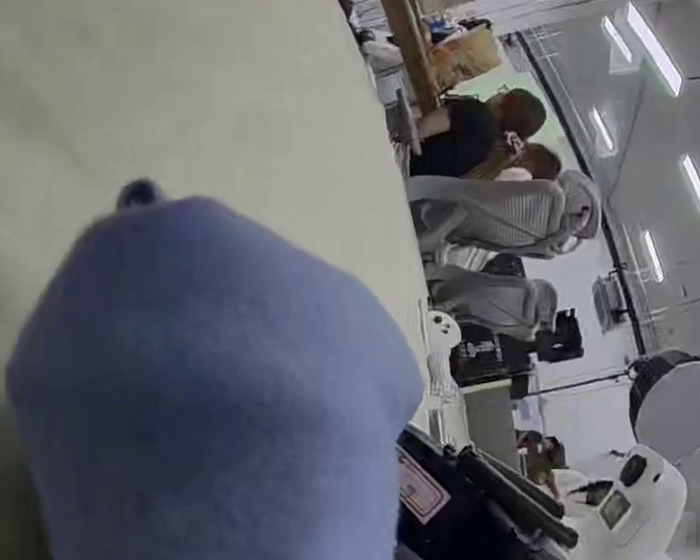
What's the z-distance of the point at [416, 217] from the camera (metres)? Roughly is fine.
1.6 metres
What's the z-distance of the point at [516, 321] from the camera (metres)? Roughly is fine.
2.1 metres
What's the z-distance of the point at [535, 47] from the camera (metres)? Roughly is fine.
7.9 metres
